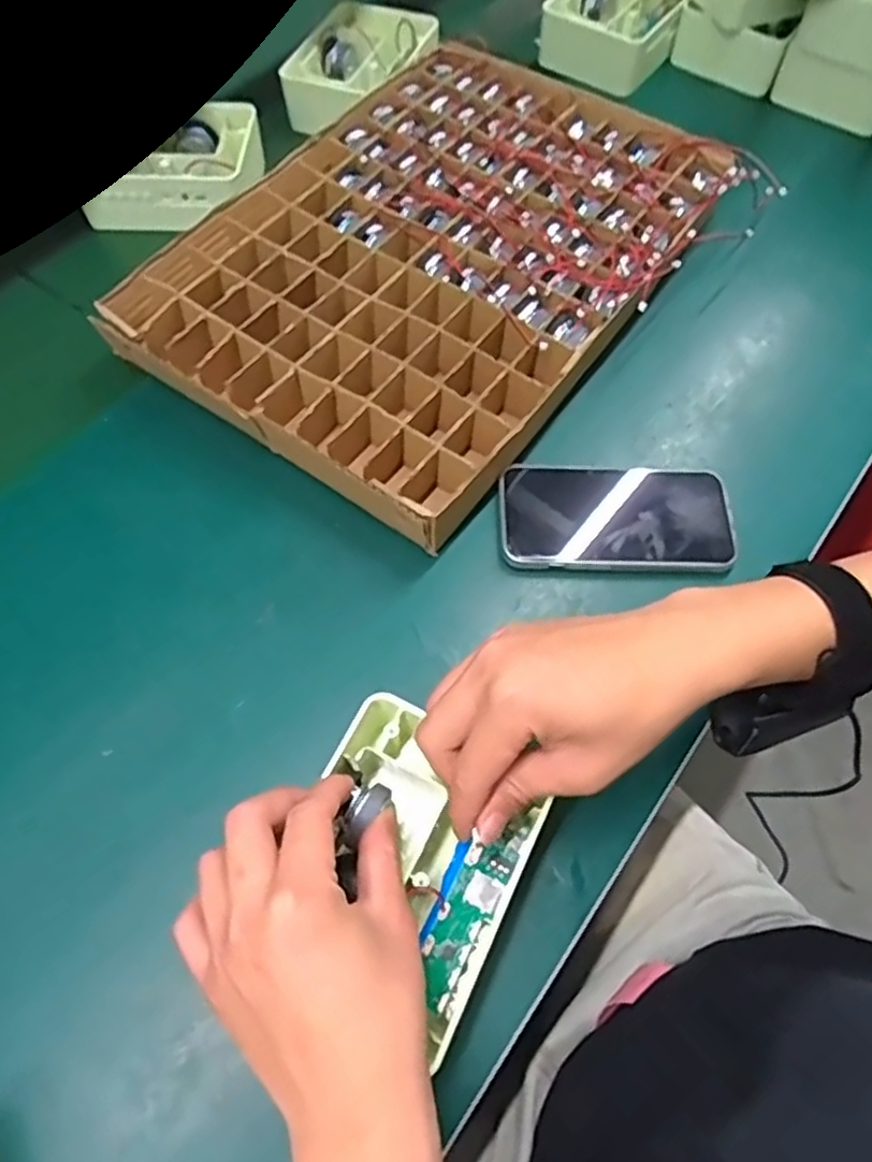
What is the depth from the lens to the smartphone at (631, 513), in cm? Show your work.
Edge pixels: (499, 516), (731, 522)
True size across the view ≈ 15.0 cm
Size in the image = sqrt((731 - 499)^2 + (522 - 516)^2) = 232 px
Focal length ≈ 730 px
Depth = focal length * true size / size in the image = 730 * 15.0 / 232 = 47.2 cm
